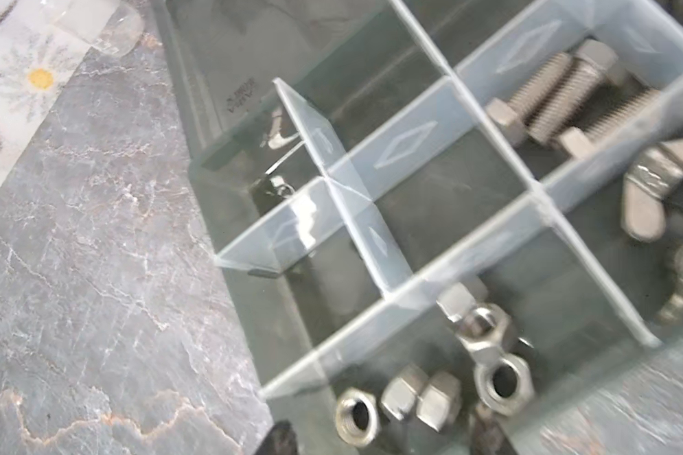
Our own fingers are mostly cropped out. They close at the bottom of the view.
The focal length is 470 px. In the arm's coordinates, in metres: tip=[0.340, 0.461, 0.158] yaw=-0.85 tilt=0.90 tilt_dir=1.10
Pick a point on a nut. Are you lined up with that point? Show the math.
Nut: pixel (440, 398)
Going straight down, the gripper lands at: (499, 400)
Offset right in the image ≈ -0.023 m
Offset up in the image ≈ 0.001 m
Image right, in the arm's axes = (cos(yaw), sin(yaw)) = (cos(-0.85), sin(-0.85)) = (0.660, -0.751)
Image up, in the arm's axes = (-sin(yaw), cos(yaw)) = (0.751, 0.660)
Move = offset right × image right + offset up × image up = -0.023 × (0.660, -0.751) + 0.001 × (0.751, 0.660) = (-0.014, 0.018) m
Target = tip + move = (0.340, 0.461) + (-0.014, 0.018) = (0.326, 0.479) m
Length of the move = √((-0.014)² + 0.018²) = 0.023 m
Lined up (within 0.02 m)? 0.023 ≥ 0.02, so no
